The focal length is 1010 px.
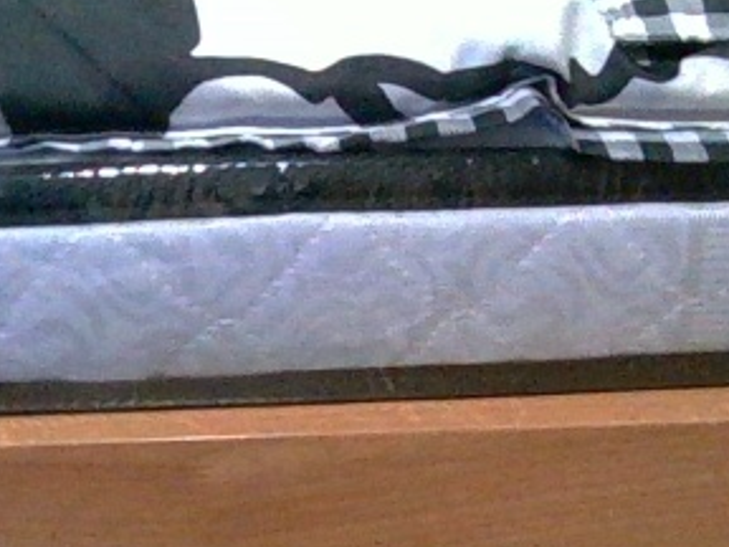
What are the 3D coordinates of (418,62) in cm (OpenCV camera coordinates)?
(1.7, -6.8, 33.6)

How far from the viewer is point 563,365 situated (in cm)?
35.3

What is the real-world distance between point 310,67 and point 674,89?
0.404 feet

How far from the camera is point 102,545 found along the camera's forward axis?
1.072ft

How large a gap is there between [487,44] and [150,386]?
159 millimetres

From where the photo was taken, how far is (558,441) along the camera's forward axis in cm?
33.1

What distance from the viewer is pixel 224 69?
1.072 ft

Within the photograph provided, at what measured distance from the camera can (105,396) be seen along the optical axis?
1.089ft

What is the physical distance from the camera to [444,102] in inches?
13.34

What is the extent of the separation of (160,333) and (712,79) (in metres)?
0.20

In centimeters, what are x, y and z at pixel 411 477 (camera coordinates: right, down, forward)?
(1.6, 6.8, 33.1)

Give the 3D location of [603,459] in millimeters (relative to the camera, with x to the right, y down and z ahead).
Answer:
(80, 63, 336)

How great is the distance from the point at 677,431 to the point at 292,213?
0.15m

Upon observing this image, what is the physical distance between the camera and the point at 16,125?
1.052 ft

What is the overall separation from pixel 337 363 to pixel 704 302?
0.13 m

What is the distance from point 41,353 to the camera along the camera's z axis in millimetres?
327

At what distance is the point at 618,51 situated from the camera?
0.35 m

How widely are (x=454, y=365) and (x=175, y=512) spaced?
0.351 feet
